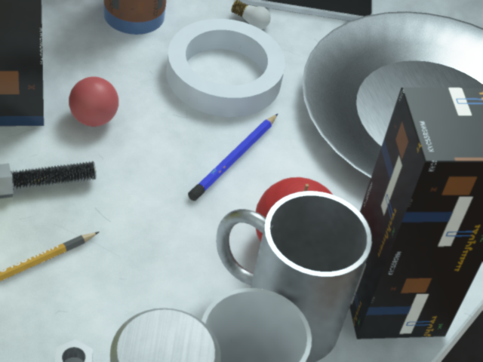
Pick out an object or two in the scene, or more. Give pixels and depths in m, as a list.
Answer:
- box [423, 216]: 0.671 m
- mug [311, 246]: 0.763 m

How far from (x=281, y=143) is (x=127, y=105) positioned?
141mm

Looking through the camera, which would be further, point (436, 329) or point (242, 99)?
point (242, 99)

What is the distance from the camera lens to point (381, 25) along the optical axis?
1008mm

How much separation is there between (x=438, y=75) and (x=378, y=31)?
0.240 ft

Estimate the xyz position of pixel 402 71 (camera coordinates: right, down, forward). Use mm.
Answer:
(155, -106, 986)

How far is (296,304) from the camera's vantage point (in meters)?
0.700

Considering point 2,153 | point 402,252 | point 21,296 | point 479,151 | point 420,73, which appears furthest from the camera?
point 420,73

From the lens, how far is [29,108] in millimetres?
864

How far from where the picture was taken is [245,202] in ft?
2.805

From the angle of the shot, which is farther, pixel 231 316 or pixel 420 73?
pixel 420 73

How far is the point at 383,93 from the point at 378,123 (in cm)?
4.1

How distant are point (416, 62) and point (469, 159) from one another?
0.378m

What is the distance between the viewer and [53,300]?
2.513 ft

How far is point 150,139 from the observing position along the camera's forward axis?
889 mm

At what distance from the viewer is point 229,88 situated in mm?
909

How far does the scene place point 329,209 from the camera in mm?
729

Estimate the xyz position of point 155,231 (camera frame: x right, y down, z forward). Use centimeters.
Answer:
(-6.9, 4.1, 82.2)
